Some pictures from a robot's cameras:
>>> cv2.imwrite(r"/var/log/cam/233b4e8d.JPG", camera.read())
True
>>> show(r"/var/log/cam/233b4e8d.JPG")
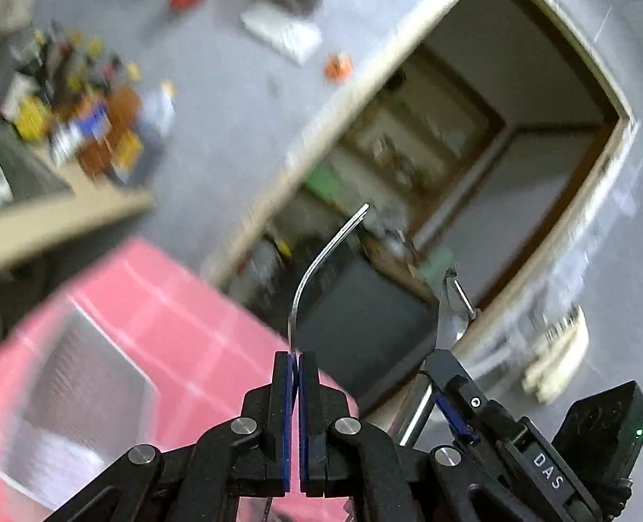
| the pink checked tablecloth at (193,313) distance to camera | 451 millimeters |
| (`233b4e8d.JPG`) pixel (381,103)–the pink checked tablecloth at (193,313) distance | 1867 millimeters |
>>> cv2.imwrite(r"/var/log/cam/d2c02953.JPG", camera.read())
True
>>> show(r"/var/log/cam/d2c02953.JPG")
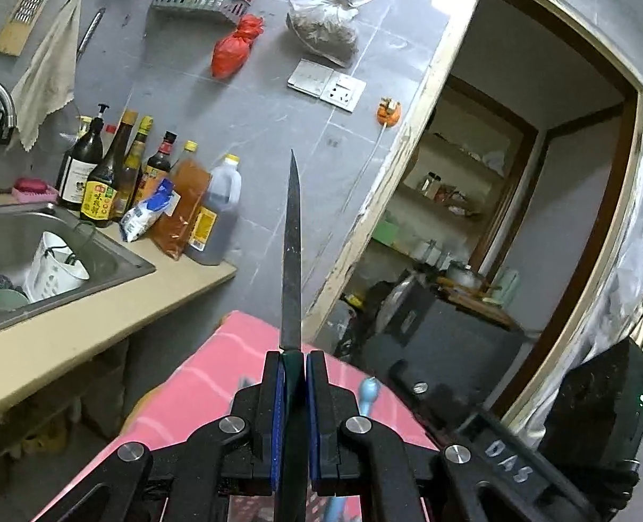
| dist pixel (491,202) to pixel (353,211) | 1605 millimeters |
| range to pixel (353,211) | 742 millimeters |
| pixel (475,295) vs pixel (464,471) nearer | pixel (464,471) |
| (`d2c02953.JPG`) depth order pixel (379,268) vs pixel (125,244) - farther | pixel (379,268) |
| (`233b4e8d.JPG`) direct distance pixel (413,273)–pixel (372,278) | 361 millimeters |
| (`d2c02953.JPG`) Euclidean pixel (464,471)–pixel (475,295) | 1439 millimeters |
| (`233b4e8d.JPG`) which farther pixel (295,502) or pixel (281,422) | pixel (295,502) |
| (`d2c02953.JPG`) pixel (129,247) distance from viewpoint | 594 millimeters |
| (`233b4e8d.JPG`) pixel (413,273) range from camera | 1459 millimeters |
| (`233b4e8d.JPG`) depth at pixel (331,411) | 90 millimeters |
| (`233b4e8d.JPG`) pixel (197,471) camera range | 59 millimeters |
